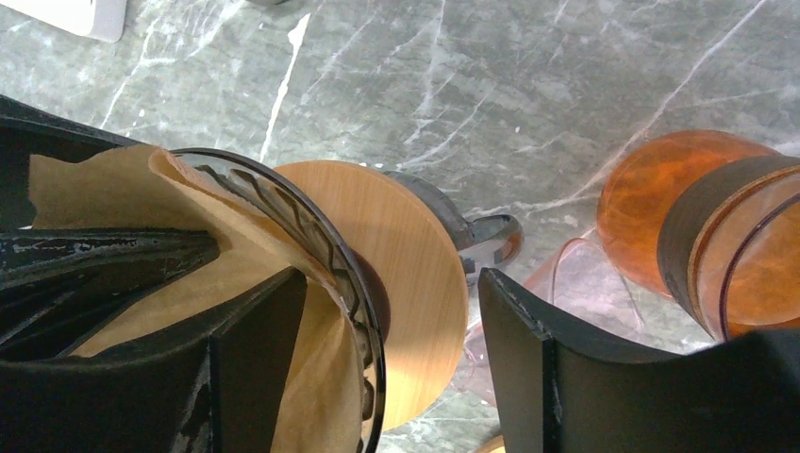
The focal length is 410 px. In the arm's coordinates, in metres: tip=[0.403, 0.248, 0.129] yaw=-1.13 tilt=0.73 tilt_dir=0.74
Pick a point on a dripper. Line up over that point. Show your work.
Dripper: pixel (307, 230)
Where the gripper would land: (398, 269)
Error right in the picture ≈ -0.008 m
Error up in the picture ≈ 0.025 m
Picture right, in the arm's axes = (cos(yaw), sin(yaw)) = (cos(-1.13), sin(-1.13)) = (0.427, -0.904)
Picture up, in the arm's axes = (-sin(yaw), cos(yaw)) = (0.904, 0.427)
Move = error right × picture right + error up × picture up = -0.008 × (0.427, -0.904) + 0.025 × (0.904, 0.427) = (0.019, 0.018) m
New position = tip + move = (0.403, 0.248) + (0.019, 0.018) = (0.422, 0.266) m
Length of the move = √(0.019² + 0.018²) = 0.026 m
Lined up before moving (within 0.02 m)? 0.026 ≥ 0.02, so no
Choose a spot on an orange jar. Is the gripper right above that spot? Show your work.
Orange jar: pixel (703, 226)
Where the gripper would land: (398, 269)
Error right in the picture ≈ 0.102 m
Error up in the picture ≈ 0.020 m
Picture right, in the arm's axes = (cos(yaw), sin(yaw)) = (cos(-1.13), sin(-1.13)) = (0.427, -0.904)
Picture up, in the arm's axes = (-sin(yaw), cos(yaw)) = (0.904, 0.427)
Move = error right × picture right + error up × picture up = 0.102 × (0.427, -0.904) + 0.020 × (0.904, 0.427) = (0.062, -0.084) m
New position = tip + move = (0.403, 0.248) + (0.062, -0.084) = (0.465, 0.164) m
Length of the move = √(0.062² + (-0.084)²) = 0.104 m
Lined up (within 0.02 m)? 0.104 ≥ 0.02, so no
